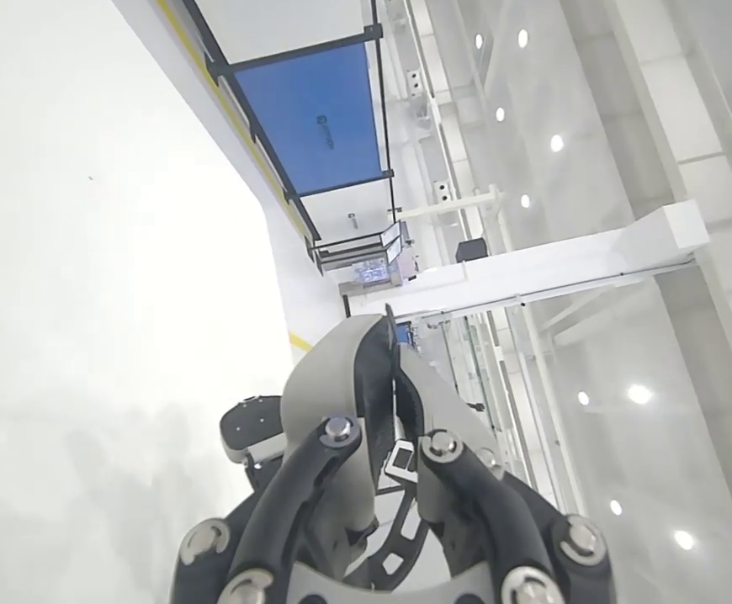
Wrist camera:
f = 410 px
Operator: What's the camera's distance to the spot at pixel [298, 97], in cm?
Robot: 251.8
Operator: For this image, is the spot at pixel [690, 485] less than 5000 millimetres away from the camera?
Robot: Yep.
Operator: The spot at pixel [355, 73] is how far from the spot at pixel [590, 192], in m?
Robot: 2.326
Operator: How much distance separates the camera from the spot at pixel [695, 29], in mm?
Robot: 2401
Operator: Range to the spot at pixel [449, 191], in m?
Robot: 5.257
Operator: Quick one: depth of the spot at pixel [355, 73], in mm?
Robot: 2440
